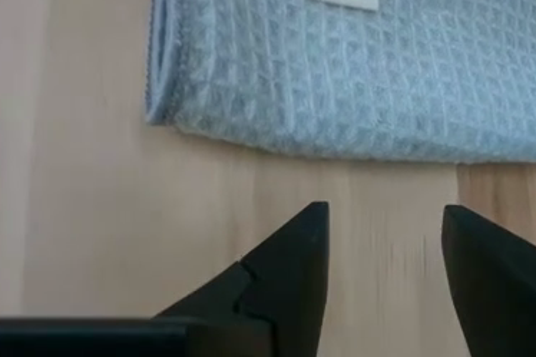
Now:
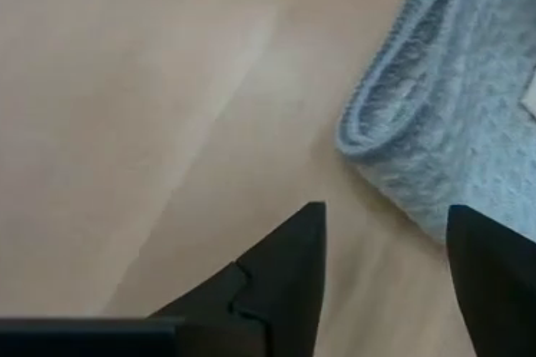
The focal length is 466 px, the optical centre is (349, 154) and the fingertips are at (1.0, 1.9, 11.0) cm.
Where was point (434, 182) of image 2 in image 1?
[239, 106]
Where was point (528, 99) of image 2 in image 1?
out of view
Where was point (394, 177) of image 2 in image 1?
[199, 118]
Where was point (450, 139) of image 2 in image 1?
[229, 62]
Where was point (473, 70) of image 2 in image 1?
out of view
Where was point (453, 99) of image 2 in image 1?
[211, 28]
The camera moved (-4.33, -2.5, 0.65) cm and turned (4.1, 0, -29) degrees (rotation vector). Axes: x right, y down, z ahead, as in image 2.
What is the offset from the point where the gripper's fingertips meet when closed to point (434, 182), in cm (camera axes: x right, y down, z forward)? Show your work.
In image 1: (239, 106)
Lens distortion: small
Without the rotation = (239, 106) rotated by (-4.1, 0, 29) degrees = (268, 91)
Shift in x = 268 - 434 = -166 px
Pixels from centre = 268 - 349 = -81 px
Depth = (focal length * move right - pixels from centre * move ahead) / shift = (466 * (-4.33) - (-81) * 0.65) / (-166) = (-2017.78 - (-52.65)) / (-166) = -1965.13 / (-166) = 11.8 cm
Right of the camera = (x - centre x) * depth / focal length = (434 - 349) * 11.8 / 466 = 2.2 cm
Down from the camera = (y - centre y) * depth / focal length = (182 - 154) * 11.8 / 466 = 0.7 cm
From the fingertips = (right, down, depth) - fingertips = (2.2, 0.7, 11.8) - (1.0, 1.9, 11.0) = (1.2, -1.2, 0.8) cm
If I closed now, would that point be between the fingertips? maybe
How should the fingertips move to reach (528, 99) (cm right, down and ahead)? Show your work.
In image 1: out of view, so can't triangulate
Depth by eye: about 14.6 cm
Right of the camera = (x - centre x) * depth / focal length = (528 - 349) * 14.6 / 466 = 5.6 cm
Down from the camera = (y - centre y) * depth / focal length = (99 - 154) * 14.6 / 466 = -1.7 cm
From the fingertips = (right, down, depth) - fingertips = (5.6, -1.7, 14.6) - (1.0, 1.9, 11.0) = (4.6, -3.6, 3.6) cm
If I closed now, would that point be between the fingertips? no
